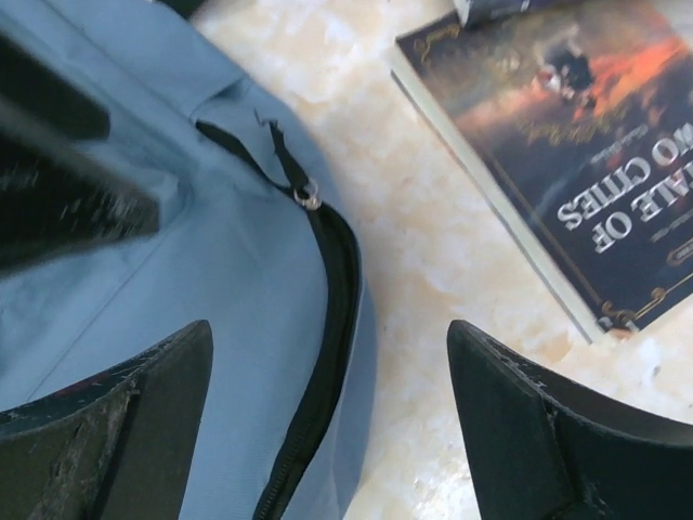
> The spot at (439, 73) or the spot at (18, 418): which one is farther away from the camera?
The spot at (439, 73)
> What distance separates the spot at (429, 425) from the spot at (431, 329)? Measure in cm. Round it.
Around 6 cm
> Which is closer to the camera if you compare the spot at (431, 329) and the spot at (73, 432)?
The spot at (73, 432)
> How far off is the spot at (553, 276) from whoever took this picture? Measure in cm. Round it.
Around 27 cm
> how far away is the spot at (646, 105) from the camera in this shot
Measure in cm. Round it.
Around 27 cm
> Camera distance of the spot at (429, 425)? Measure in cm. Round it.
Around 27 cm
